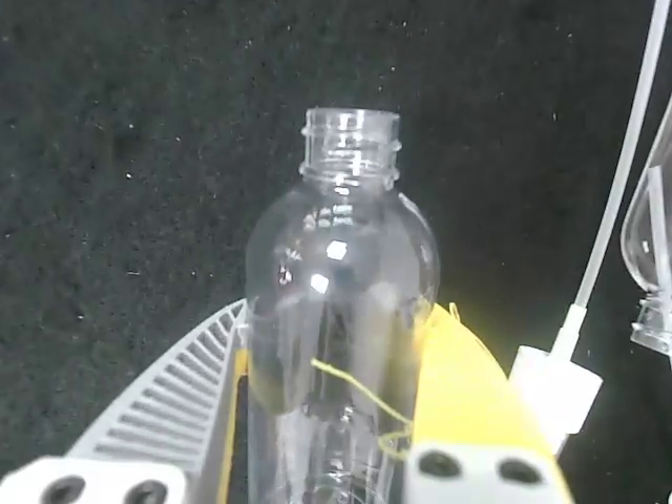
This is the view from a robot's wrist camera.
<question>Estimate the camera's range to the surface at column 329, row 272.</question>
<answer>Around 96 mm.</answer>
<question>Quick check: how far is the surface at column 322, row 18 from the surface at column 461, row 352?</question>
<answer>Around 105 mm.</answer>
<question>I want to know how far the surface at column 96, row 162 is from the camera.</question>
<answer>Around 146 mm.</answer>
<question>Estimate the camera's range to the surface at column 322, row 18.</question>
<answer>Around 145 mm.</answer>
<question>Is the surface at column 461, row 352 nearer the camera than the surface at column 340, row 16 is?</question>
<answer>Yes.</answer>
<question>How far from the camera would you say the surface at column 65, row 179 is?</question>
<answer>Around 146 mm.</answer>
